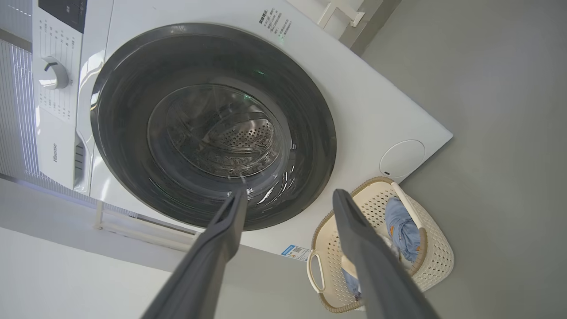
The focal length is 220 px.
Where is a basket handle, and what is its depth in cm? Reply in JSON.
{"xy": [312, 254], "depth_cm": 54.9}
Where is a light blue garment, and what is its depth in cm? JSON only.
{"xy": [402, 228], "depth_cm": 43.3}
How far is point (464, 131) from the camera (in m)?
0.483
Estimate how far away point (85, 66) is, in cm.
34.4
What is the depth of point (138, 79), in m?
0.341
